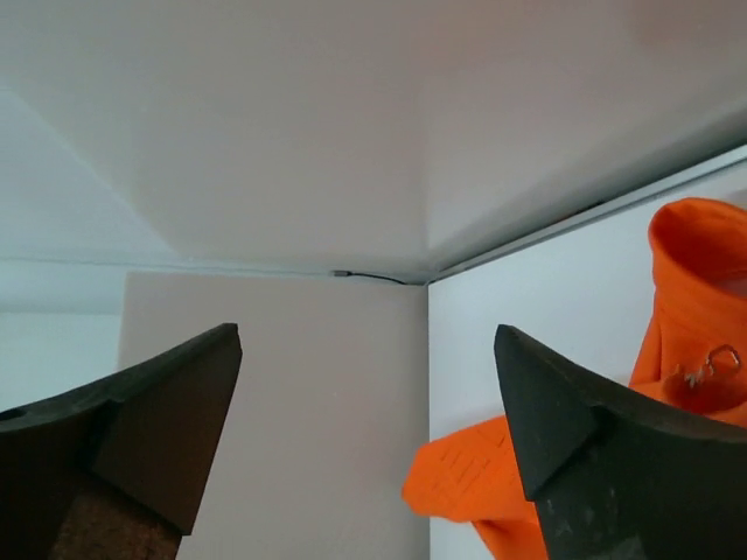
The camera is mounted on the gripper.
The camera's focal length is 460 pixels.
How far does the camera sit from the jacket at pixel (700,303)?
31.6 centimetres
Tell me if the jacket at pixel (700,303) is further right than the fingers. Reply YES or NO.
YES
